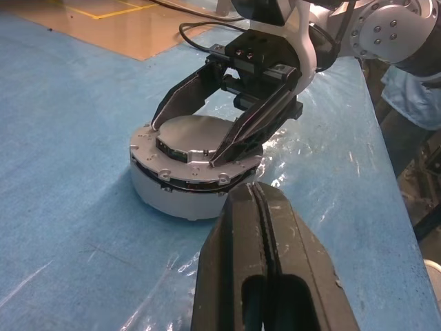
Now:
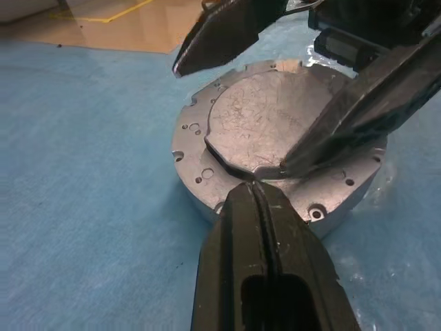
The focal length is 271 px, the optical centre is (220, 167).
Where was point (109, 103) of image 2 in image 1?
[86, 88]
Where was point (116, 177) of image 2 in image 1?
[83, 140]
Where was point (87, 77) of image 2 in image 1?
[71, 63]
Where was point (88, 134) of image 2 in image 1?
[66, 106]
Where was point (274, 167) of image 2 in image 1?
[184, 148]
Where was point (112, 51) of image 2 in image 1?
[96, 46]
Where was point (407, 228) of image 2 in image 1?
hidden
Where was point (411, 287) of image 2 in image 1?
hidden
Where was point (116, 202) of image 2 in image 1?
[80, 155]
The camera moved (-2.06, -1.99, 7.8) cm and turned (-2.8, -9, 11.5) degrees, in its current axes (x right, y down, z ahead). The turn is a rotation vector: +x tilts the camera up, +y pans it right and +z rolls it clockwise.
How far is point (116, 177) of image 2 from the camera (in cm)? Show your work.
Match in image 1: (83, 140)
Lens distortion: small
Without the rotation = (83, 140) rotated by (2.8, 9, -11.5) degrees = (129, 151)
Disparity in y = 151 - 177 = -26 px
Pixels from centre = 151 - 167 = -16 px
Depth = (focal length * move down - pixels from centre * move ahead) / disparity = (271 * (-1.99) - (-16) * 7.8) / (-26) = (-539.29 - (-124.8)) / (-26) = -414.49 / (-26) = 15.9 cm
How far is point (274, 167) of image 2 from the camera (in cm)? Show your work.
Match in image 1: (184, 148)
Lens distortion: small
Without the rotation = (184, 148) rotated by (2.8, 9, -11.5) degrees = (222, 138)
Disparity in x = 222 - 274 = -52 px
Pixels from centre = 222 - 220 = 2 px
Depth = (focal length * move right - pixels from centre * move ahead) / disparity = (271 * (-2.06) - 2 * 7.8) / (-52) = (-558.26 - 15.6) / (-52) = -573.86 / (-52) = 11.0 cm
